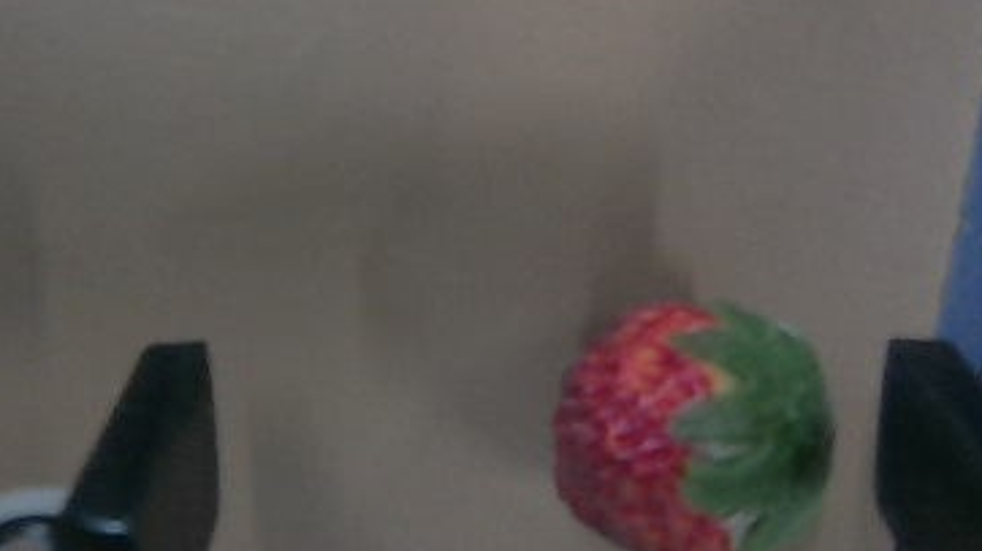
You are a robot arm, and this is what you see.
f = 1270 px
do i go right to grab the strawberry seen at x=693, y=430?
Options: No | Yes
Yes
